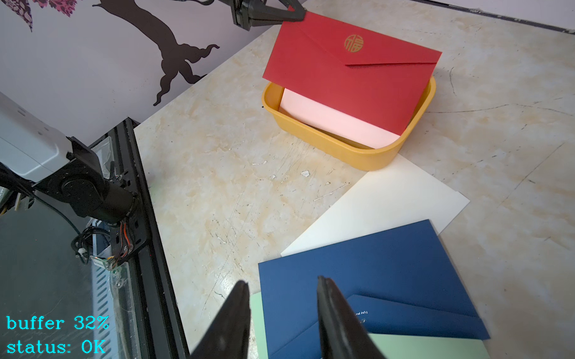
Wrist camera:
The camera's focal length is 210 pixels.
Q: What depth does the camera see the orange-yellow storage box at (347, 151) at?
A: 280 millimeters
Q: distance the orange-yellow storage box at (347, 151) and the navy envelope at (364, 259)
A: 128 millimeters
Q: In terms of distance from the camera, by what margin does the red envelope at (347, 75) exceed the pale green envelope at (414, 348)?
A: 79 millimeters
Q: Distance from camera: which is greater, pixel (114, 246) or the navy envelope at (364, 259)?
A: pixel (114, 246)
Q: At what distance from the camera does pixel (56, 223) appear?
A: 468 millimeters
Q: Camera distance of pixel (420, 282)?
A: 244 millimeters
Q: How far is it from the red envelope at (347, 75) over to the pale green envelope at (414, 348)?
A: 307 millimeters
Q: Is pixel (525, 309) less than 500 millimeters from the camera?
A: yes
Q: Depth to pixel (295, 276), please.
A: 278 millimeters
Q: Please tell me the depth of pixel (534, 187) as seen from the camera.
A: 256 millimeters
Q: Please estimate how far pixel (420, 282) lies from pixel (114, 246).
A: 475 millimeters
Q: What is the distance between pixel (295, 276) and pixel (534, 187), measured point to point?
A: 300 millimeters
